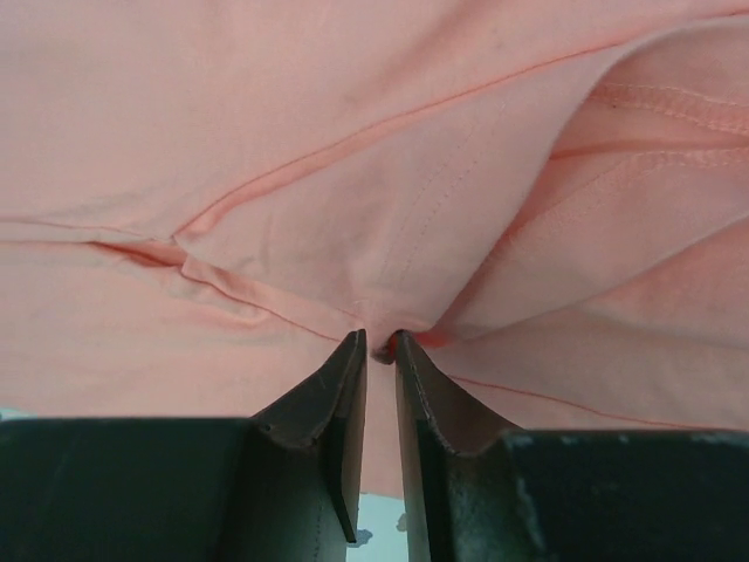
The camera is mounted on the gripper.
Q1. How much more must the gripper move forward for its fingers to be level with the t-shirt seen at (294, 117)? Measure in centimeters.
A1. Something like 5.5 centimetres.

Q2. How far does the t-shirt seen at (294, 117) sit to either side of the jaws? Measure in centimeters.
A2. Roughly 2.8 centimetres left.

